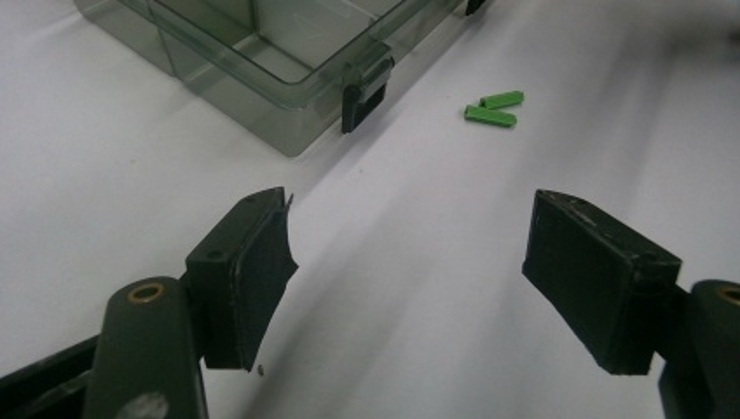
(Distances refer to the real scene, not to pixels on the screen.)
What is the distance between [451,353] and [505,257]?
0.147ft

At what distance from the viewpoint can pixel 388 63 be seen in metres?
0.15

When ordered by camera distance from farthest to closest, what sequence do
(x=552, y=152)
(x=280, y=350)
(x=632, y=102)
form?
(x=632, y=102)
(x=552, y=152)
(x=280, y=350)

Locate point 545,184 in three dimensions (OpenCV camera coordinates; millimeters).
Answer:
(79, -12, 170)

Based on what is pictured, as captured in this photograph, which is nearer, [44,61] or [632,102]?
[44,61]

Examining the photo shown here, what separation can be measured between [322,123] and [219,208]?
1.97 inches

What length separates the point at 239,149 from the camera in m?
0.15

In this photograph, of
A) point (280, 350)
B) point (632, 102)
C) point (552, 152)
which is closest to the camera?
point (280, 350)

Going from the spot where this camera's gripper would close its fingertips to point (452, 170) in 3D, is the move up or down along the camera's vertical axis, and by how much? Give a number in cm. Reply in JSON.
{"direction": "up", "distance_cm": 1.9}

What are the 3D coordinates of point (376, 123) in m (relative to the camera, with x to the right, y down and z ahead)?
(0.003, -0.039, 0.171)

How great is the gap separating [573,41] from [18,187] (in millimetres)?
279

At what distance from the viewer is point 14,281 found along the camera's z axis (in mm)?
116

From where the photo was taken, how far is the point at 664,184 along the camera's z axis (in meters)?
0.18

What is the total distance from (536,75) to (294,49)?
5.10 inches

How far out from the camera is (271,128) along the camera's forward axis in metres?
0.14

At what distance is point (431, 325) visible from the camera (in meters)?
0.13

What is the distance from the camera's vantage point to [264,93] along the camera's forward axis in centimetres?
12.2

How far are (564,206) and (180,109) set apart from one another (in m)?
0.15

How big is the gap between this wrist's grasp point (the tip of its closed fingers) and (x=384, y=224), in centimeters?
3.6

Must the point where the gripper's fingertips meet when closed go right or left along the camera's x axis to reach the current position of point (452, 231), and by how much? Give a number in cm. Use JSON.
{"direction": "right", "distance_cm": 2.3}

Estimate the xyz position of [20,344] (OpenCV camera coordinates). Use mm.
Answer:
(-101, 39, 109)

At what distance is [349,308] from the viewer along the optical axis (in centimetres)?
13.0

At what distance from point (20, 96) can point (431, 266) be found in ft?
0.57

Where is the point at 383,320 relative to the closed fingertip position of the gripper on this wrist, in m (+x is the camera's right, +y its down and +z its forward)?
(-0.005, 0.036, 0.018)

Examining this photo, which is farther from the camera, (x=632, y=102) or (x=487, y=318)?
(x=632, y=102)

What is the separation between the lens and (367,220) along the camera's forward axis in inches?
5.77
